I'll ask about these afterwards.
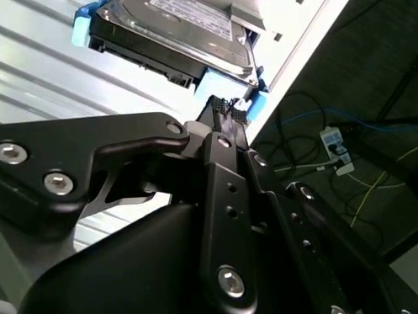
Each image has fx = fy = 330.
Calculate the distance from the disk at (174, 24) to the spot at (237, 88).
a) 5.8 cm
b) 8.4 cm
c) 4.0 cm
a) 5.8 cm
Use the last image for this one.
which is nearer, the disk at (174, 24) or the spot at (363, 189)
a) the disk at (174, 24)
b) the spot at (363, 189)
a) the disk at (174, 24)
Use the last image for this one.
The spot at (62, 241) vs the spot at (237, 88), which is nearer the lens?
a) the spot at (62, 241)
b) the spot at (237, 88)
a) the spot at (62, 241)
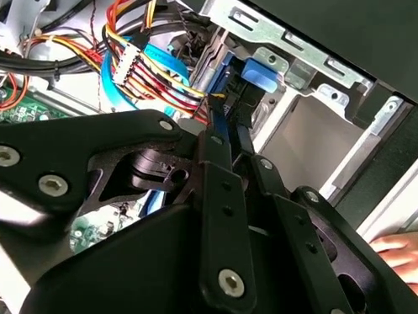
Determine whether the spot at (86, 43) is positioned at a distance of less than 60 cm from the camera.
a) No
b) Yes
b) Yes
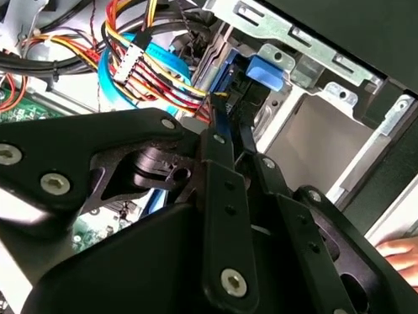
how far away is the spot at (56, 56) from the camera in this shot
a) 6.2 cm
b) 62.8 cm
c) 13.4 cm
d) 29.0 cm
d) 29.0 cm
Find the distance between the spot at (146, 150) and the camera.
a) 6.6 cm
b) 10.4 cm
b) 10.4 cm
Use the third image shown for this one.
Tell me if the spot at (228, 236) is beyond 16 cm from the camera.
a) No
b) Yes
a) No
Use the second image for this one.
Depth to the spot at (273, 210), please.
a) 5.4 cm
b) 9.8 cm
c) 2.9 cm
b) 9.8 cm
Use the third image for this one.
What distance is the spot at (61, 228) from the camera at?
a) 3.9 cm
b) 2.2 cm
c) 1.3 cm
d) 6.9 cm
d) 6.9 cm
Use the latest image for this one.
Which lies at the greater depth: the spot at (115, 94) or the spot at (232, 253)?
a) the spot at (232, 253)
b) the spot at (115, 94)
b) the spot at (115, 94)
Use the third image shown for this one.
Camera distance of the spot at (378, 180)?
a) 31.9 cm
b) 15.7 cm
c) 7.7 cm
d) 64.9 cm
b) 15.7 cm
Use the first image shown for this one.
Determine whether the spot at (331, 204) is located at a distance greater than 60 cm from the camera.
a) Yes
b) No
a) Yes
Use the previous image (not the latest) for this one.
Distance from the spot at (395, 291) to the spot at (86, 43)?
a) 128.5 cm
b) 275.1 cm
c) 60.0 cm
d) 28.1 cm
d) 28.1 cm
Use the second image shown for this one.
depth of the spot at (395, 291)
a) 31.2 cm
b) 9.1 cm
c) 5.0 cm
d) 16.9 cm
b) 9.1 cm
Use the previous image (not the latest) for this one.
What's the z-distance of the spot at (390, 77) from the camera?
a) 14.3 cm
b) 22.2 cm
a) 14.3 cm
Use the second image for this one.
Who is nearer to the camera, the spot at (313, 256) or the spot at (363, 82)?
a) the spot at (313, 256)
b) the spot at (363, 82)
a) the spot at (313, 256)
